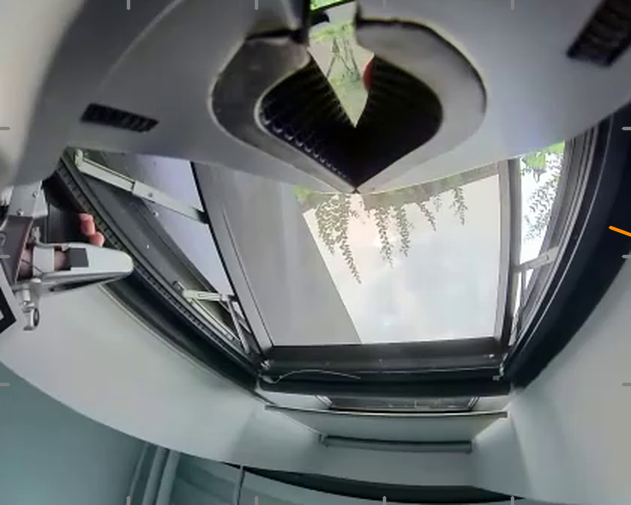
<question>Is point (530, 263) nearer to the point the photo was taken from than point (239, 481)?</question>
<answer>Yes</answer>
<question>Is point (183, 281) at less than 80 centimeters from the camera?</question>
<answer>Yes</answer>
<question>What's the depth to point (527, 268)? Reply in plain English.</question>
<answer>The scene depth at point (527, 268) is 30.9 centimeters.</answer>
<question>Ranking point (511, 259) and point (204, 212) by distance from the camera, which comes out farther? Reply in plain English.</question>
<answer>Between point (511, 259) and point (204, 212), the object deeper in the scene is point (204, 212).</answer>
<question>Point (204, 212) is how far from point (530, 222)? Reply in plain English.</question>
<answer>Between point (530, 222) and point (204, 212), the distance is 69.9 centimeters.</answer>
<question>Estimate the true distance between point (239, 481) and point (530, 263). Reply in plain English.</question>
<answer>distance from point (239, 481) to point (530, 263) is roughly 178.6 centimeters</answer>
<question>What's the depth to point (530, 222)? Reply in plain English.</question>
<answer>In camera coordinates, point (530, 222) has a depth of 30.7 centimeters.</answer>
